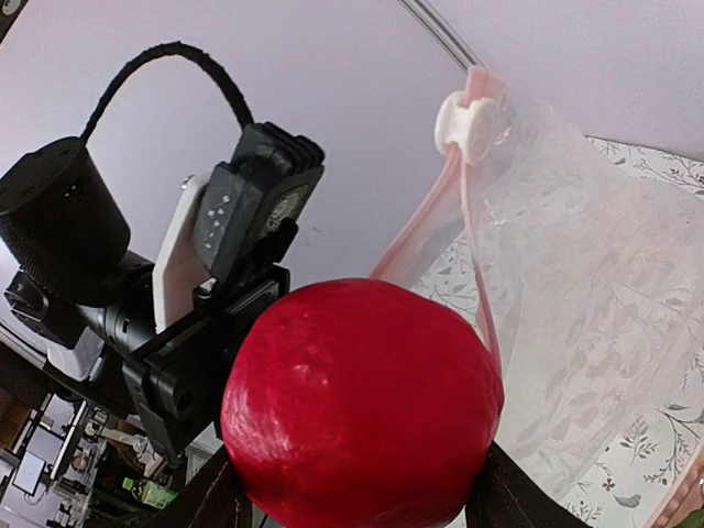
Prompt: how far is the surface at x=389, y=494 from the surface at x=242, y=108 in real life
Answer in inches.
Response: About 5.5 inches, straight-line.

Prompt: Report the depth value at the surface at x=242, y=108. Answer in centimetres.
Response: The camera is 13.8 centimetres from the surface at x=242, y=108.

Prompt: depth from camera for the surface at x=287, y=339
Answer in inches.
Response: Estimated at 3.0 inches.

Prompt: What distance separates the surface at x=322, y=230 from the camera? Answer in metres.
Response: Its depth is about 0.690 metres.

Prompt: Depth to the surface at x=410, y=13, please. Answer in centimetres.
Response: About 58.9 centimetres.

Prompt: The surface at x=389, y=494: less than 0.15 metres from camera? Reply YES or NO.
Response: YES

